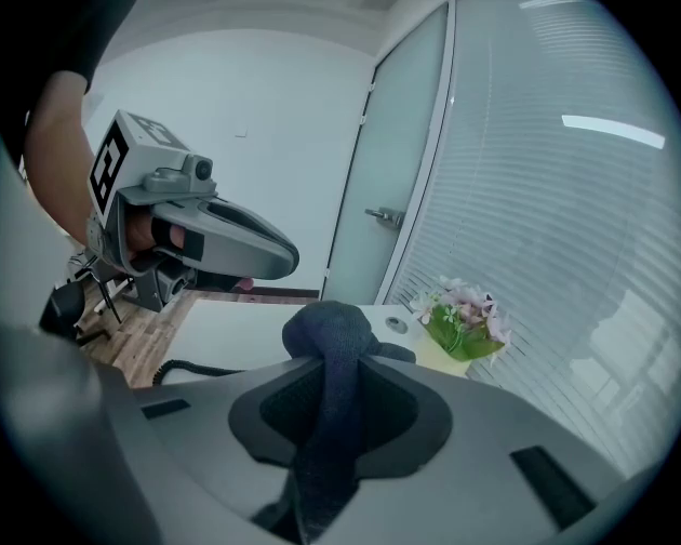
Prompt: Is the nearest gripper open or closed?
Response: Closed on a dark soft item

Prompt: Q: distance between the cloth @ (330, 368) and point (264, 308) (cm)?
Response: 32.9 cm

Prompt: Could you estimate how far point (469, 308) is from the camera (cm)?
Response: 25.0 cm

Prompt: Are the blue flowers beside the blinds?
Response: The flowers beside the blinds are pale pink, not blue.

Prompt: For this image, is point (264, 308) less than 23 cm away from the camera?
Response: No

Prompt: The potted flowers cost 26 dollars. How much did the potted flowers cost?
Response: 26 dollars

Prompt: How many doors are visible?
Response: There is one door visible.

